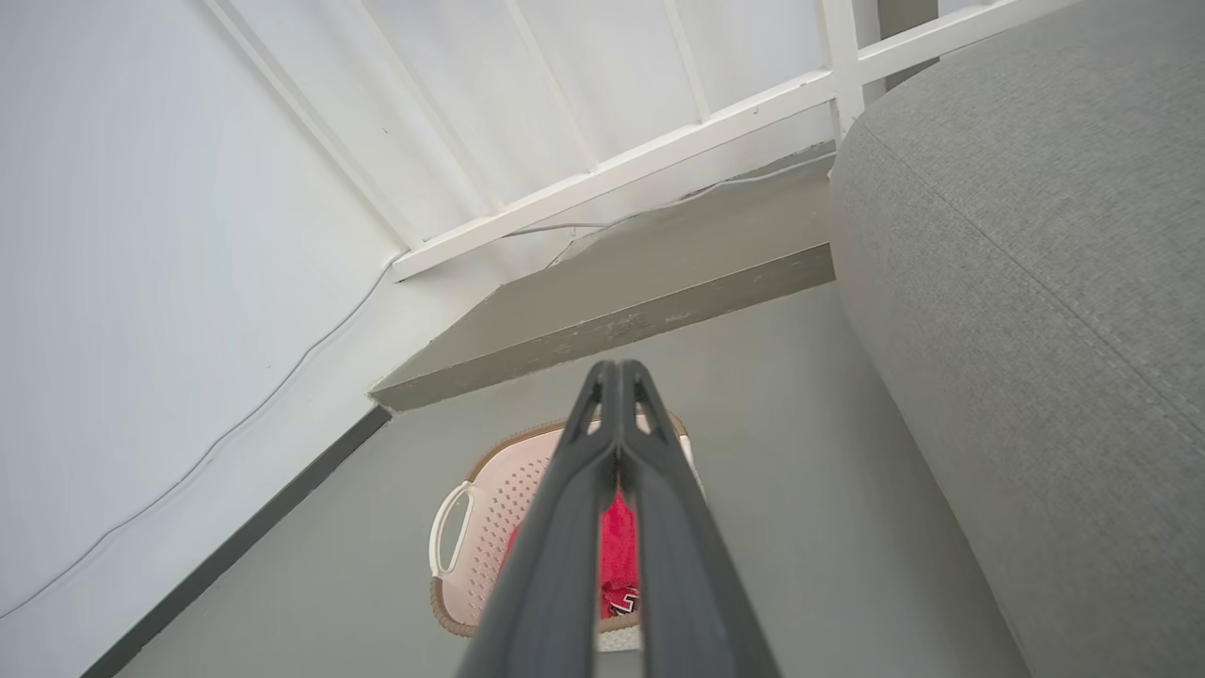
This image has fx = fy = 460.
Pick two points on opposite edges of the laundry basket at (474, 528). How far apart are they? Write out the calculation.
Physical span ≈ 20.1 cm
Edges: (436, 617), (516, 434)
Apparent span = √((516 − 436)² + (617 − 434)²) = 200 px
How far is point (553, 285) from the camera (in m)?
0.93
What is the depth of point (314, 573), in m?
0.74
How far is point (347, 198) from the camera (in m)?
0.82
